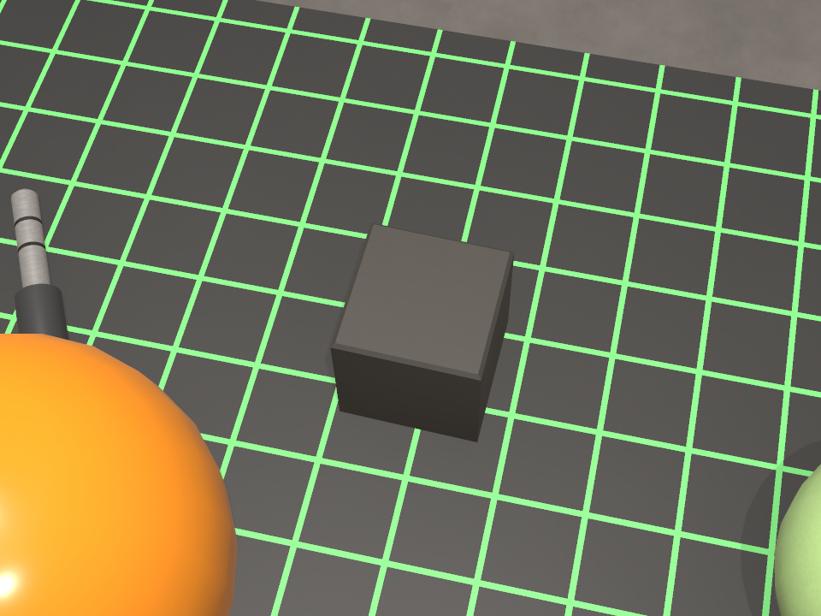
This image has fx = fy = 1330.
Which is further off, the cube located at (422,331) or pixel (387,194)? pixel (387,194)
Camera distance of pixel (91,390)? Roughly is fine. 9 inches
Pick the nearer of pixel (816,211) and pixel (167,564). pixel (167,564)
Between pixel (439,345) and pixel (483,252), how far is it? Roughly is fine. 1 inch
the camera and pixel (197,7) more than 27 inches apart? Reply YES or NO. NO
